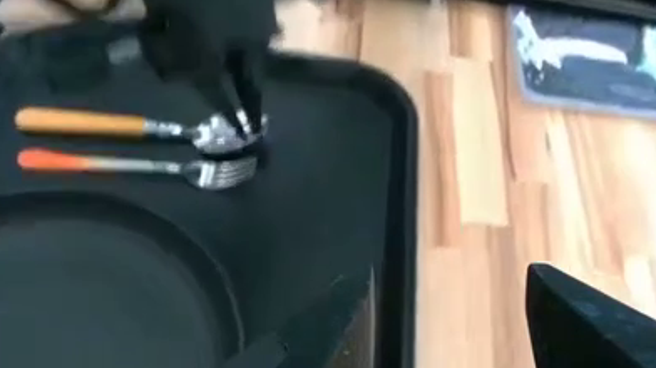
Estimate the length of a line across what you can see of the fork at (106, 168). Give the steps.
True size: about 16.9 cm
Opposite edges: (18, 165), (252, 174)
Apparent size = sqrt((252 - 18)^2 + (174 - 165)^2) = 234 px
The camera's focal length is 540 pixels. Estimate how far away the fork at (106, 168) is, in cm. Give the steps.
Distance = focal length * true size / apparent size = 540 * 16.9 / 234 = 39.0 cm
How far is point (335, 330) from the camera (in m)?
0.075
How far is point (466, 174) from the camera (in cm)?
47.0
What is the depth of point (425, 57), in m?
0.549
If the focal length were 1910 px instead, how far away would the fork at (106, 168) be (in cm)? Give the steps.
Distance = focal length * true size / apparent size = 1910 * 16.9 / 234 = 137.9 cm
